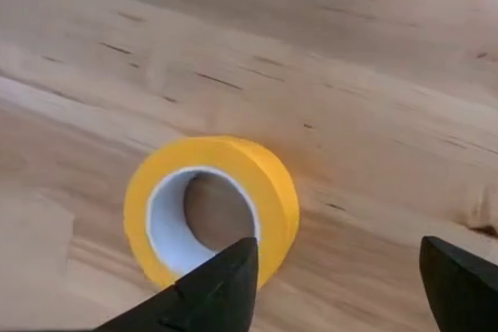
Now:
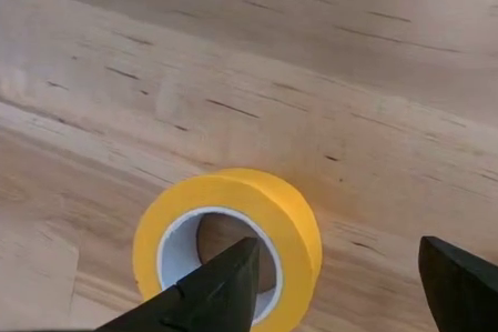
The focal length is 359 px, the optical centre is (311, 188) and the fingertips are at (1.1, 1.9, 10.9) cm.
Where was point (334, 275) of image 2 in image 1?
[308, 233]
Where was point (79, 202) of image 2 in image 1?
[74, 170]
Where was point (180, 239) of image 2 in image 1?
[168, 200]
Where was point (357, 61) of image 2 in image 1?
[333, 37]
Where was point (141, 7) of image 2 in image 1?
out of view
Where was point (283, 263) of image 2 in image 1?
[260, 217]
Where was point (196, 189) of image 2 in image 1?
[183, 149]
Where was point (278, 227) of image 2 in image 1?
[259, 187]
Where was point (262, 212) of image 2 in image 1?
[243, 172]
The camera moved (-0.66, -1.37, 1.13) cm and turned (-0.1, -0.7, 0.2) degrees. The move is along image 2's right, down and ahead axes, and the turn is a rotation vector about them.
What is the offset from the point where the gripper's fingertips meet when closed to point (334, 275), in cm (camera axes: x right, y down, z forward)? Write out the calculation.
Same point in image 1: (308, 233)
Lens distortion: small
Corrected for the turn = (308, 233) rotated by (0.1, 0.7, -0.2) degrees = (313, 232)
Parallax in y = 232 - 275 = -43 px
Pixels from centre = 232 - 188 = 44 px
Depth = (focal length * move down - pixels from centre * move ahead) / parallax = (359 * (-1.37) - 44 * 1.13) / (-43) = (-491.83 - 49.72) / (-43) = -541.55 / (-43) = 12.6 cm
Right of the camera = (x - centre x) * depth / focal length = (334 - 311) * 12.6 / 359 = 0.8 cm
Down from the camera = (y - centre y) * depth / focal length = (275 - 188) * 12.6 / 359 = 3.1 cm
From the fingertips = (right, down, depth) - fingertips = (0.8, 3.1, 12.6) - (1.1, 1.9, 10.9) = (-0.3, 1.2, 1.7) cm
Between the fingers? maybe
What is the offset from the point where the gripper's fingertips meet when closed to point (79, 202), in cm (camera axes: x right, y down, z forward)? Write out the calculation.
Same point in image 1: (74, 170)
Lens distortion: small
Corrected for the turn = (74, 170) rotated by (0.1, 0.7, -0.2) degrees = (80, 170)
Parallax in y = 170 - 202 = -32 px
Pixels from centre = 170 - 188 = -18 px
Depth = (focal length * move down - pixels from centre * move ahead) / parallax = (359 * (-1.37) - (-18) * 1.13) / (-32) = (-491.83 - (-20.34)) / (-32) = -471.49 / (-32) = 14.7 cm
Right of the camera = (x - centre x) * depth / focal length = (79 - 311) * 14.7 / 359 = -9.5 cm
Down from the camera = (y - centre y) * depth / focal length = (202 - 188) * 14.7 / 359 = 0.6 cm
From the fingertips = (right, down, depth) - fingertips = (-9.5, 0.6, 14.7) - (1.1, 1.9, 10.9) = (-10.6, -1.3, 3.8) cm
Between the fingers? no
